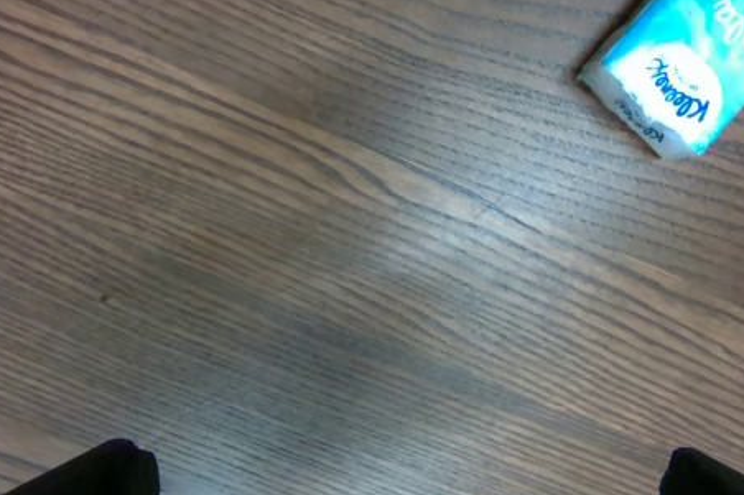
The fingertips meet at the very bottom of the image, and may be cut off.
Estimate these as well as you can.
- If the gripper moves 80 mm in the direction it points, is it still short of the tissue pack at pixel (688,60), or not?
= yes
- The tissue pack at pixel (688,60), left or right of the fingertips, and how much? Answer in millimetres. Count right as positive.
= 101
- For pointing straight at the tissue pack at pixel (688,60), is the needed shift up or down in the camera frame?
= up
